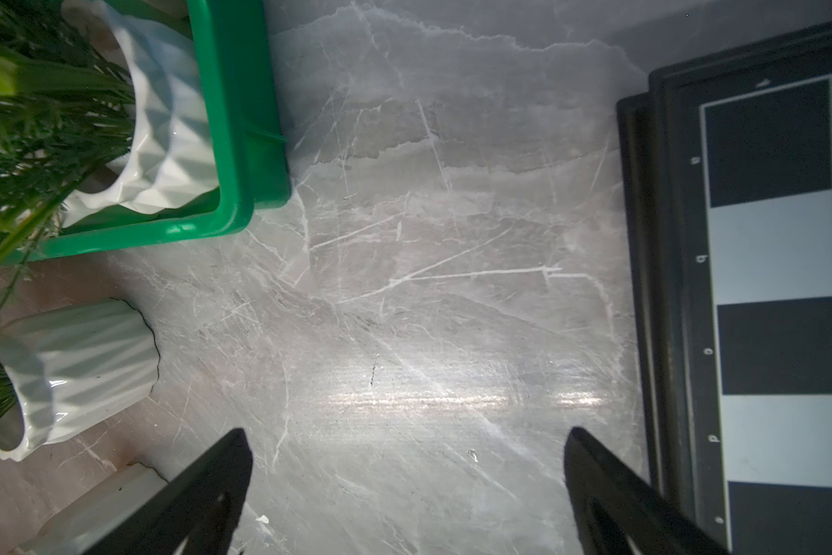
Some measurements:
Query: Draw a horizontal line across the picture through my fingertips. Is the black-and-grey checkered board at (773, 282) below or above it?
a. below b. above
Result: b
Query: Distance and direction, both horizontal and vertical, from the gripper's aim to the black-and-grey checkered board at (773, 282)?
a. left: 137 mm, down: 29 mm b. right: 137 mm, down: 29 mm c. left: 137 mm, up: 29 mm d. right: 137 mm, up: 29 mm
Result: d
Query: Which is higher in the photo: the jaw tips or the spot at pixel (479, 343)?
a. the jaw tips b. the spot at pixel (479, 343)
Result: b
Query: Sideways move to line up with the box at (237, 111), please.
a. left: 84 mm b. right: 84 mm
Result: a
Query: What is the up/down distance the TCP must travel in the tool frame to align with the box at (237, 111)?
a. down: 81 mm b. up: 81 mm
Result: b
